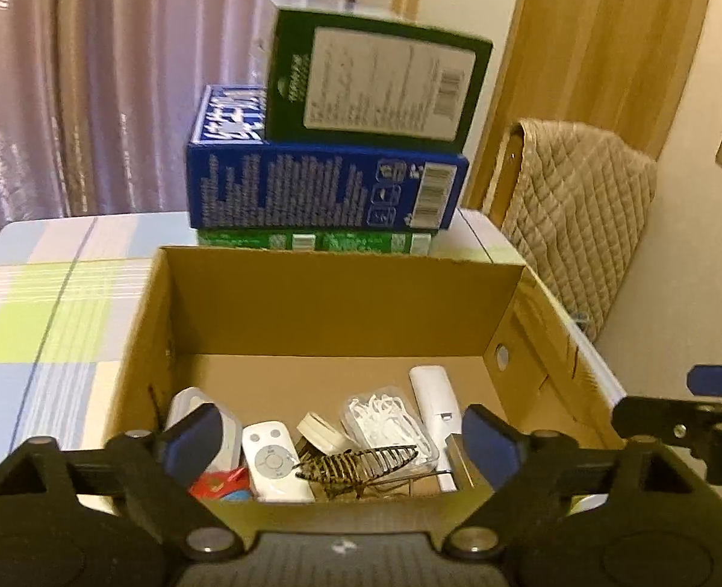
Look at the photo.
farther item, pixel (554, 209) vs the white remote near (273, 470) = pixel (554, 209)
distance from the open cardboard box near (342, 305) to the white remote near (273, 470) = 159 millimetres
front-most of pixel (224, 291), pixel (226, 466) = pixel (226, 466)
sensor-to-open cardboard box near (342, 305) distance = 409 millimetres
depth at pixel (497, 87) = 636 millimetres
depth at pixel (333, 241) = 474 millimetres
